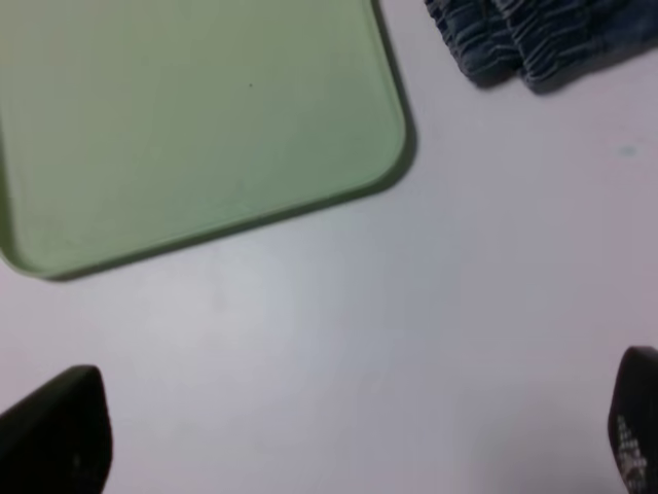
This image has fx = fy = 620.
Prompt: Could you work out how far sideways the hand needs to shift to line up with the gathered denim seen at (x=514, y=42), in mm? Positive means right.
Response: +88

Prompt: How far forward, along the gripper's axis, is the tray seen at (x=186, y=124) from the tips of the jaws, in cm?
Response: 27.5

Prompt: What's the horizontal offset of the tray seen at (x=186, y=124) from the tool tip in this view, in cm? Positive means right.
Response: -9.0

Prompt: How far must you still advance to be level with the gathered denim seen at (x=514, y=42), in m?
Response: 0.225

